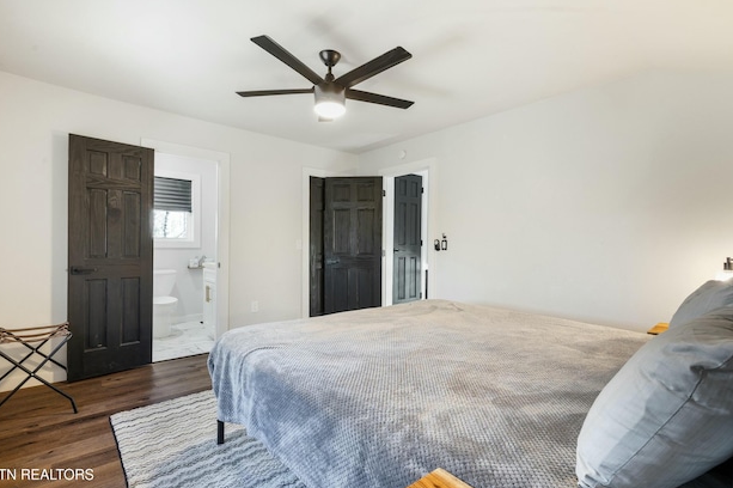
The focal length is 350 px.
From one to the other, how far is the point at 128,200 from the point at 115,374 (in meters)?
1.59

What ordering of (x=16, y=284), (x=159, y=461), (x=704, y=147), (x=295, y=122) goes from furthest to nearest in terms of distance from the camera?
(x=295, y=122) > (x=16, y=284) > (x=704, y=147) > (x=159, y=461)

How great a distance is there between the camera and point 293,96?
310cm

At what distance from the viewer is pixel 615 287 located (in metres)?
2.69

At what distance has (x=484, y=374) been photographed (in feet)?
4.39

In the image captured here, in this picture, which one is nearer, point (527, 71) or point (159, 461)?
point (159, 461)

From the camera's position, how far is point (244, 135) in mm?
4156

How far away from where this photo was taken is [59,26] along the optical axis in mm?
2134

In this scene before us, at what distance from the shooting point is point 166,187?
17.1 feet

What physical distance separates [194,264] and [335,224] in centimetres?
242

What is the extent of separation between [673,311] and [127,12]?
12.9 ft

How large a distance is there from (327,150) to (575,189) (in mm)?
3160

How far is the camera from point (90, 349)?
10.1 feet

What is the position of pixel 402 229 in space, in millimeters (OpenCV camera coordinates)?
(554, -233, 5381)

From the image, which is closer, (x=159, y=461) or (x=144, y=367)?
(x=159, y=461)

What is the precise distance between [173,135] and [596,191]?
4.01 meters

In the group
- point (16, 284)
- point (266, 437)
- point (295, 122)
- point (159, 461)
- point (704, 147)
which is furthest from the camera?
point (295, 122)

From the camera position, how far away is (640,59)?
7.67ft

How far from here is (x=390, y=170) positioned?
4.62 meters

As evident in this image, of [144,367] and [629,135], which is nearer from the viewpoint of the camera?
[629,135]

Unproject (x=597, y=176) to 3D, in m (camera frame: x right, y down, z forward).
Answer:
(1.85, -0.54, 2.78)

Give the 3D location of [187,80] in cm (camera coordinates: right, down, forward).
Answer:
(-145, -132, 282)

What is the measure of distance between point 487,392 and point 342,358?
0.61 metres
